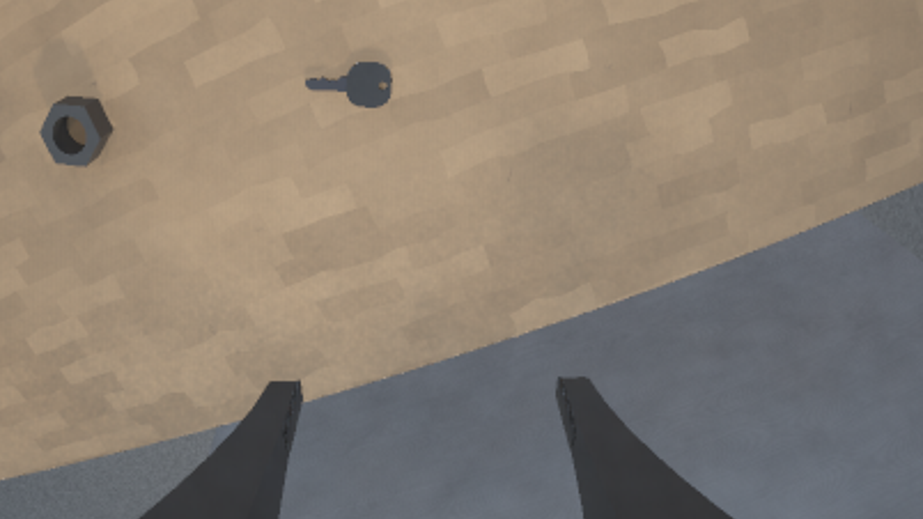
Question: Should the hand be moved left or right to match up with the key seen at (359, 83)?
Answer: I'm going with left.

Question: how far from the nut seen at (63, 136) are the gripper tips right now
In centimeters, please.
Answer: 25.9 centimeters.

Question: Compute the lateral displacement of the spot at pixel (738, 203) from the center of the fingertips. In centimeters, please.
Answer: About 17.6 centimeters right.

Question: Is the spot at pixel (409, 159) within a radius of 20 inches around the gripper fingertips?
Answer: Yes

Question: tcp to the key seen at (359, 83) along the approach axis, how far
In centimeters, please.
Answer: 18.1 centimeters more.

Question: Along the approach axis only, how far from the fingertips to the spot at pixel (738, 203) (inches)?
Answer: The spot at pixel (738, 203): 7.5 inches.

